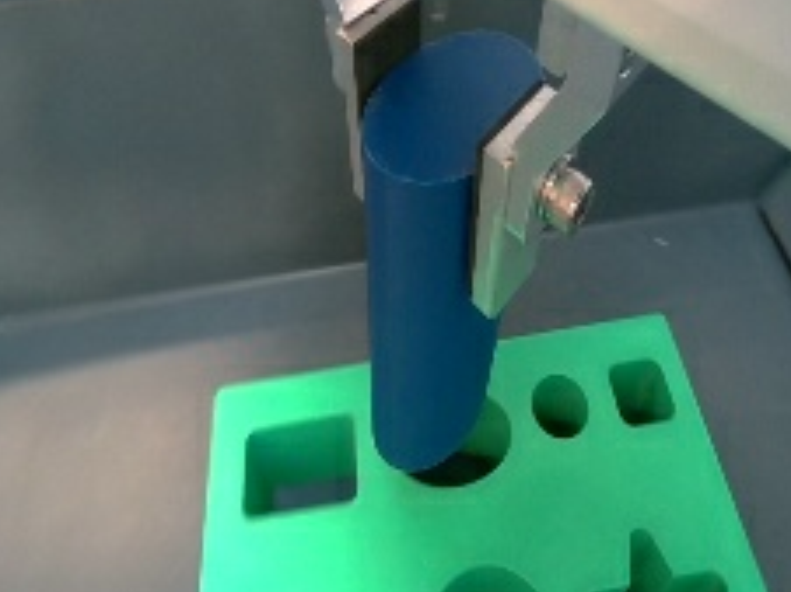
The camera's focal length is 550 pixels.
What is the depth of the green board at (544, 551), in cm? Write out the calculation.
Actual size ≈ 23.0 cm
Endpoints: (204, 551), (750, 551)
Apparent size = 750 - 204 = 546 px
Depth = focal length × actual size / apparent size = 550 × 23.0 / 546 = 23.2 cm
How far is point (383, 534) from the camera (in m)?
0.24
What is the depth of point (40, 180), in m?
0.32
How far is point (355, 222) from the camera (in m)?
0.36
